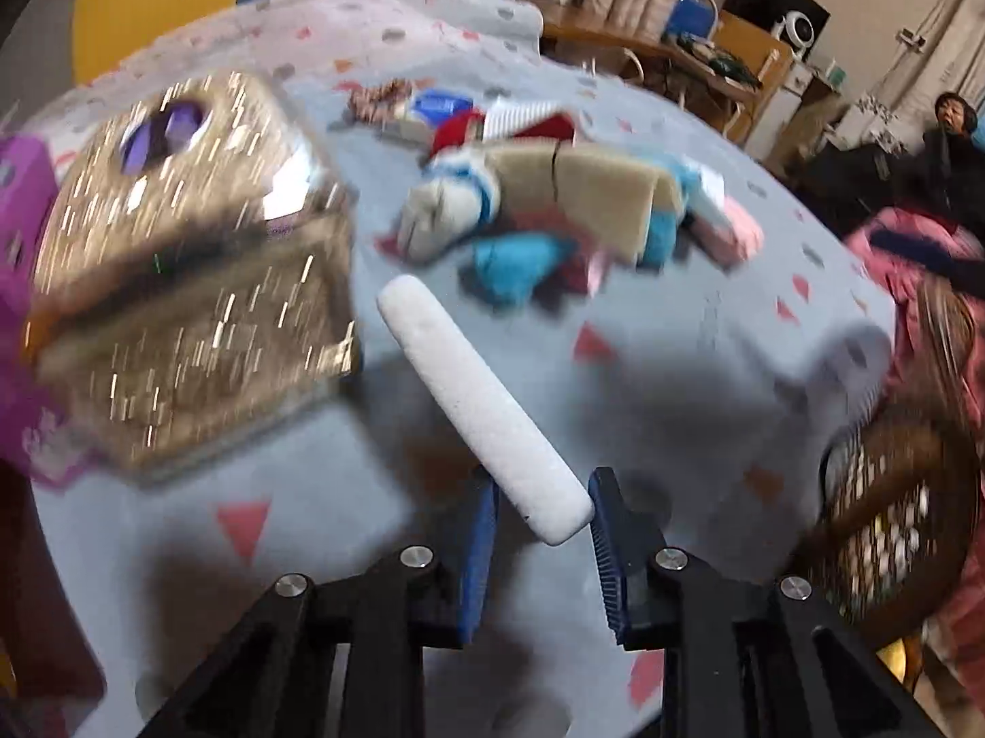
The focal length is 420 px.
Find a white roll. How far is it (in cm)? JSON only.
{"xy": [476, 395], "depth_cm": 12.0}
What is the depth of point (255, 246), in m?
0.088
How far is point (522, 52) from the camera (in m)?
0.543
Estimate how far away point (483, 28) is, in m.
0.594
